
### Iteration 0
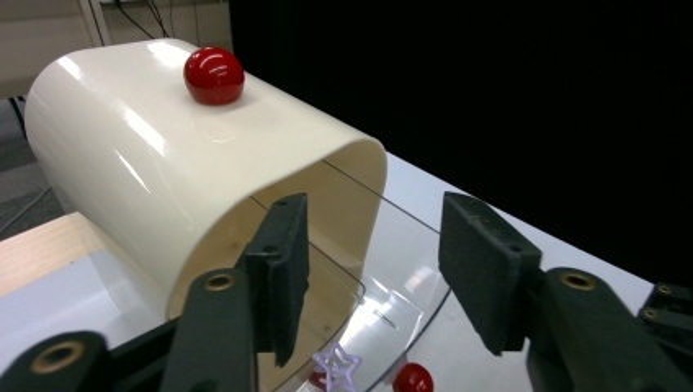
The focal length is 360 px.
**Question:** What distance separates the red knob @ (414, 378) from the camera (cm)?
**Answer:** Close to 14.5 centimeters.

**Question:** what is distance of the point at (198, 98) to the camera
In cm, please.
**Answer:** Maybe 15.6 centimeters.

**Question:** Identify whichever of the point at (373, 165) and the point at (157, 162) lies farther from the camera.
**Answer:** The point at (373, 165) lies farther out.

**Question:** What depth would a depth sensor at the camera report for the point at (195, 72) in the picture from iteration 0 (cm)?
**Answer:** Roughly 14.9 centimeters from the viewpoint.

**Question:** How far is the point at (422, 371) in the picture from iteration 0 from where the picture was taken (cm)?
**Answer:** It's 14.8 centimeters away.


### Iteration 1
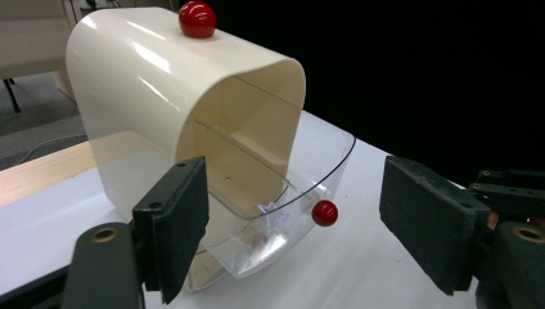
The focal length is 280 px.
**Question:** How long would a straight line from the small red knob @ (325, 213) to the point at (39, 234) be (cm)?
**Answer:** roughly 30.7 centimeters


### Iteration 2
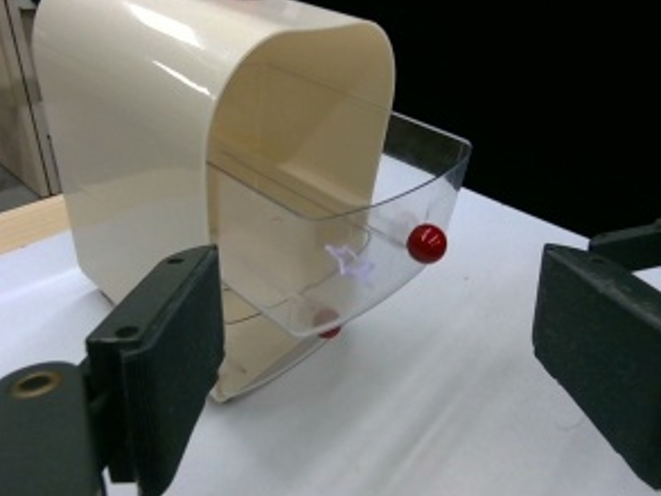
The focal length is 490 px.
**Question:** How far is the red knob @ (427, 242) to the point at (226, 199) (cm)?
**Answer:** 8.5 centimeters or so.

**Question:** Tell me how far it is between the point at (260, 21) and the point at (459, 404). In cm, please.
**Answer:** About 25.4 centimeters, straight-line.

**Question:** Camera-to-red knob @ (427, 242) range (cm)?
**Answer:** About 20.7 centimeters from the camera.

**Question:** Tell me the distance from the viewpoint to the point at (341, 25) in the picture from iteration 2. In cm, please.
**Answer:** 21.2 centimeters from the camera.

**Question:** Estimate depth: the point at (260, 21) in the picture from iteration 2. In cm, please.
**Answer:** The camera is 19.5 centimeters from the point at (260, 21) in the picture from iteration 2.

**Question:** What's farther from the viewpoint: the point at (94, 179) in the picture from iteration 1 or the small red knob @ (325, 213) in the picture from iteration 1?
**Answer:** The point at (94, 179) in the picture from iteration 1 is deeper.

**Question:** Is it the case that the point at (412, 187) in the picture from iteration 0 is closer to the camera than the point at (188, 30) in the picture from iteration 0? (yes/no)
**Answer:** yes

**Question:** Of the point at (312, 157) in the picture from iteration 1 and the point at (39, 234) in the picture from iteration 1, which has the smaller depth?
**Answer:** The closer one is the point at (312, 157) in the picture from iteration 1.

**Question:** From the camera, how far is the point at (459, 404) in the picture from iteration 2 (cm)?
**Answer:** Looks like 31.8 centimeters.

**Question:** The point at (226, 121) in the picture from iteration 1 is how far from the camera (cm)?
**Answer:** Maybe 30.9 centimeters.

